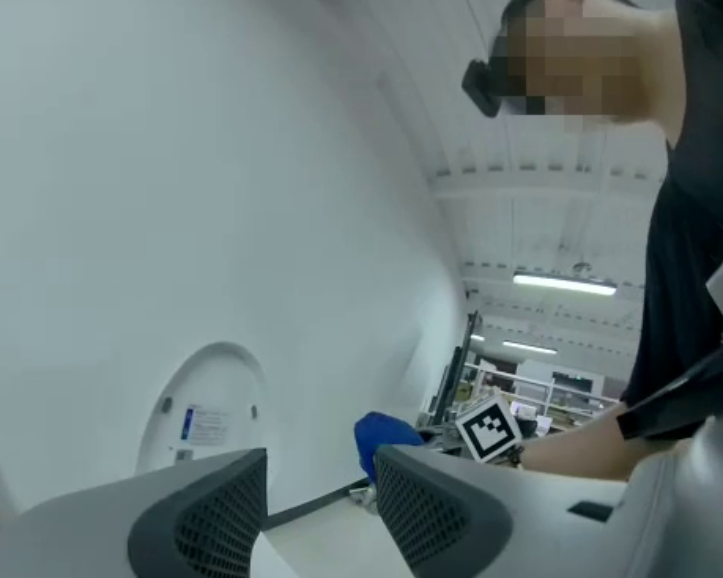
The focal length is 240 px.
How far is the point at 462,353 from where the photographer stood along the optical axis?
190.8cm

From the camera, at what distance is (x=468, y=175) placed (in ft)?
7.720

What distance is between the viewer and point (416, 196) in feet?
7.155

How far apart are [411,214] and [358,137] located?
0.846 meters

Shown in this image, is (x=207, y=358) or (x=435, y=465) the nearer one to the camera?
(x=435, y=465)

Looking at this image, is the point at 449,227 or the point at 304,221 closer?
the point at 304,221

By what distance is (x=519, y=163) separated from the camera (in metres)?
2.011

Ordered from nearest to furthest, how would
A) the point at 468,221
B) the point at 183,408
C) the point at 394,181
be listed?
1. the point at 183,408
2. the point at 394,181
3. the point at 468,221

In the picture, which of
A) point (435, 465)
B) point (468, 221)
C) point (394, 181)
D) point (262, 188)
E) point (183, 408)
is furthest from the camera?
point (468, 221)

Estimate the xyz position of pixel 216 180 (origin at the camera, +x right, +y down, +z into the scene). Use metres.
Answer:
(-0.427, -0.353, 0.637)

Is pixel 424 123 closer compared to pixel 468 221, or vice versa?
pixel 424 123

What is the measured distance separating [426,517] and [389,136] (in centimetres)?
215.3

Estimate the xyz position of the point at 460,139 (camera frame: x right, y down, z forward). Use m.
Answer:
(0.916, -1.372, 2.027)

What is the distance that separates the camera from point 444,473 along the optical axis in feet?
0.234

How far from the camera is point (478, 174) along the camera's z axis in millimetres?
2298

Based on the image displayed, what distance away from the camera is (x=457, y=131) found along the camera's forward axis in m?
1.965

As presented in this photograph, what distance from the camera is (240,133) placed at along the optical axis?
27.80 inches

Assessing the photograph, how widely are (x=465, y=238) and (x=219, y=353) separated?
3.386 meters

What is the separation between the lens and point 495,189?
219.8 cm

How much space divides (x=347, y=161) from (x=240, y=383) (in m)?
1.204

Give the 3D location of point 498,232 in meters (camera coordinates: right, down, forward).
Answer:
(1.740, -0.756, 2.928)

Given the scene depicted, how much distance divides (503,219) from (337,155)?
2346 mm

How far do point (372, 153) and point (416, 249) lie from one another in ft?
2.912
